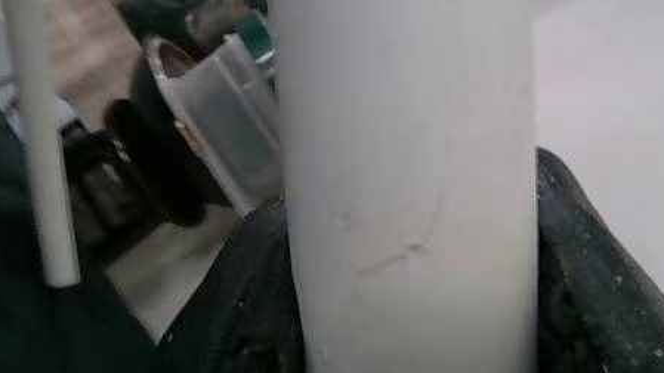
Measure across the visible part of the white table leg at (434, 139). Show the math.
True size ≈ 2.7 cm
Edges: (284, 143), (534, 137)
Size in the image = sqrt((534 - 284)^2 + (143 - 137)^2) = 250 px
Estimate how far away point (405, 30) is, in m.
0.058
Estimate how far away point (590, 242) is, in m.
0.068
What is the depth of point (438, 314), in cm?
6.0
